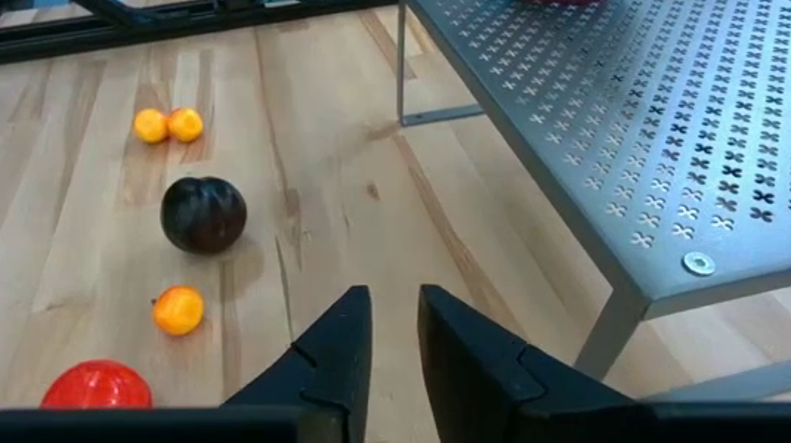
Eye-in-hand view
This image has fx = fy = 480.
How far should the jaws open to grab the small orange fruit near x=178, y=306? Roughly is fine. approx. 30 mm
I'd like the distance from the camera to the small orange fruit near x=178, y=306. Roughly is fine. approx. 302 mm
